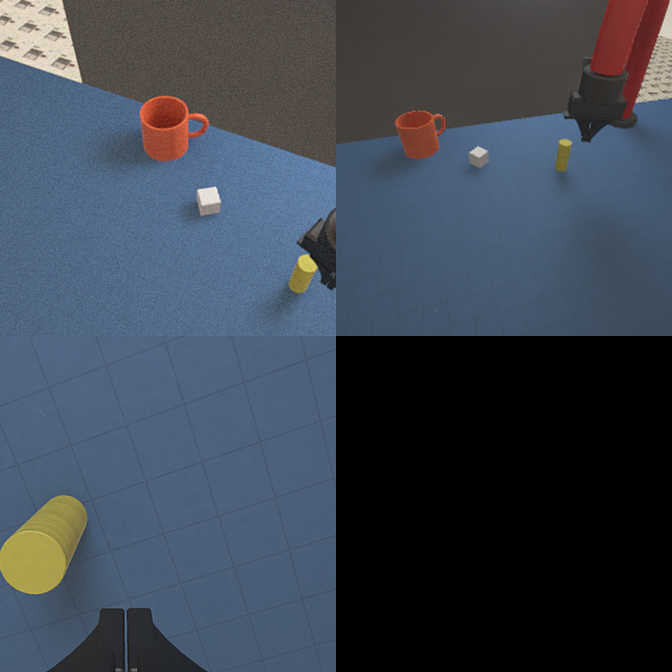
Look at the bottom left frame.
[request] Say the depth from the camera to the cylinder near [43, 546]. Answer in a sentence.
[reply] From the viewpoint of this photo, the cylinder near [43, 546] is 5.1 in away.
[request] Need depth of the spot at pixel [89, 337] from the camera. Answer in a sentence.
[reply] Measured from the camera, the spot at pixel [89, 337] is 7.0 in away.
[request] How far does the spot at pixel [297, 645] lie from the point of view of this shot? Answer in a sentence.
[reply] The range from the camera to the spot at pixel [297, 645] is 9.0 in.
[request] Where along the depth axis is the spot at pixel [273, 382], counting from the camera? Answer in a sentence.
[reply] The distance from the camera to the spot at pixel [273, 382] is 7.6 in.
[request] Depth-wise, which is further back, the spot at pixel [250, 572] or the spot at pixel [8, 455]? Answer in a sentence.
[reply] Measured from the camera, the farther of the spot at pixel [250, 572] and the spot at pixel [8, 455] is the spot at pixel [250, 572].
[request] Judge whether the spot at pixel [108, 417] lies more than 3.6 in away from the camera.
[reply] yes
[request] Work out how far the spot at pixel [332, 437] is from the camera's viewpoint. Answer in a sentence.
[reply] The spot at pixel [332, 437] has a depth from the camera of 8.0 in.
